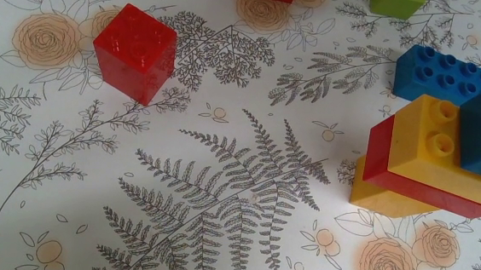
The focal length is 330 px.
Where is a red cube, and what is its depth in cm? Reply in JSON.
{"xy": [135, 48], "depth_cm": 17.0}
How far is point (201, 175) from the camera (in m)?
0.198
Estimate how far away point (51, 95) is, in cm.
19.7
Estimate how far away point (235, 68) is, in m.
0.222
